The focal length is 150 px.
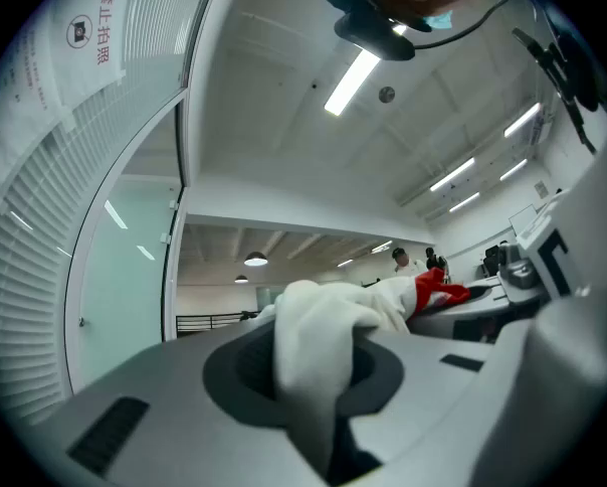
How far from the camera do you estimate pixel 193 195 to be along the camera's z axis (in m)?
1.426

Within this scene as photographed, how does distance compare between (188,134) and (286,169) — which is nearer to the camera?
(188,134)

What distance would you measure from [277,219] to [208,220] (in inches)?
31.89

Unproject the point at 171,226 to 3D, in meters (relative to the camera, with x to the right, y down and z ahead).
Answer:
(-1.109, -0.133, 1.030)

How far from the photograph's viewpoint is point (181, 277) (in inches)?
195.40

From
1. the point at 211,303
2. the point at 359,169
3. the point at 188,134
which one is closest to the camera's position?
the point at 188,134

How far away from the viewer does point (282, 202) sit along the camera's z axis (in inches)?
79.33

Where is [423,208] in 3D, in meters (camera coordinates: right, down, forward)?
(4.614, -1.311, 4.845)

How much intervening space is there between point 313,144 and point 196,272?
20.040 ft

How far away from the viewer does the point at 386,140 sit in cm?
244.9

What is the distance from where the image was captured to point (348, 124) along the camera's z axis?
2119mm

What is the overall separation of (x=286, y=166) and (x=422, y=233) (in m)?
5.126

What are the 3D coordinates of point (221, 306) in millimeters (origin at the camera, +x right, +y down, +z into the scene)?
(-3274, 2537, 5412)

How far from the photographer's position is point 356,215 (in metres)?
2.753

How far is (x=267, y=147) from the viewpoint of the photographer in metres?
2.286

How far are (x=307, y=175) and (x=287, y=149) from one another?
60.6 centimetres

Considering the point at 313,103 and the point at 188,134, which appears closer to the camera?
the point at 188,134

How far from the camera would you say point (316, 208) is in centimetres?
228.2

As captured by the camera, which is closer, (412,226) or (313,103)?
(313,103)

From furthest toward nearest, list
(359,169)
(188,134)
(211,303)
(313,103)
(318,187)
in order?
(211,303) → (359,169) → (318,187) → (313,103) → (188,134)

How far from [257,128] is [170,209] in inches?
70.13

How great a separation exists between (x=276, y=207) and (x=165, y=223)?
1269 millimetres

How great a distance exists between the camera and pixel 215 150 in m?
1.794
